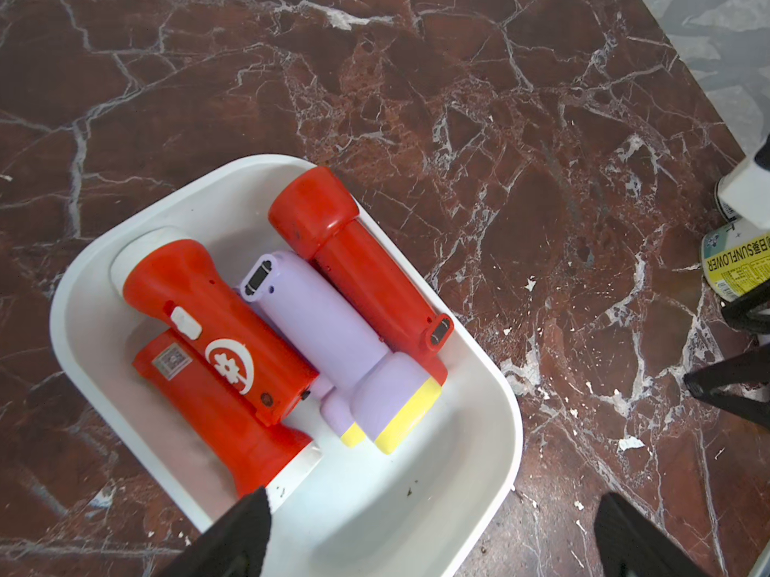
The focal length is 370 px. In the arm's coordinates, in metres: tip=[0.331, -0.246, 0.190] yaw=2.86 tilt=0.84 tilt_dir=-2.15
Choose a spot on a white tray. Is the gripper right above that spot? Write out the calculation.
White tray: pixel (370, 547)
Spot straight below the gripper: (354, 462)
Offset right in the picture ≈ 0.013 m
Offset up in the picture ≈ -0.049 m
Picture right, in the arm's axes = (cos(yaw), sin(yaw)) = (cos(2.86), sin(2.86)) = (-0.961, 0.278)
Picture up, in the arm's axes = (-sin(yaw), cos(yaw)) = (-0.278, -0.961)
Move = offset right × picture right + offset up × picture up = 0.013 × (-0.961, 0.278) + (-0.049) × (-0.278, -0.961) = (0.001, 0.051) m
Target = tip + move = (0.331, -0.246) + (0.001, 0.051) = (0.332, -0.195) m
Length of the move = √(0.001² + 0.051²) = 0.051 m
Lined up (within 0.02 m)? 0.051 ≥ 0.02, so no
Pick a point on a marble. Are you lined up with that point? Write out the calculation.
Marble: pixel (505, 109)
Spot straight below the gripper: (354, 462)
Offset right in the picture ≈ 0.135 m
Offset up in the picture ≈ 0.316 m
Picture right, in the arm's axes = (cos(yaw), sin(yaw)) = (cos(2.86), sin(2.86)) = (-0.961, 0.278)
Picture up, in the arm's axes = (-sin(yaw), cos(yaw)) = (-0.278, -0.961)
Move = offset right × picture right + offset up × picture up = 0.135 × (-0.961, 0.278) + 0.316 × (-0.278, -0.961) = (-0.218, -0.266) m
Target = tip + move = (0.331, -0.246) + (-0.218, -0.266) = (0.113, -0.512) m
Length of the move = √((-0.218)² + (-0.266)²) = 0.344 m
Lined up (within 0.02 m)? 0.344 ≥ 0.02, so no
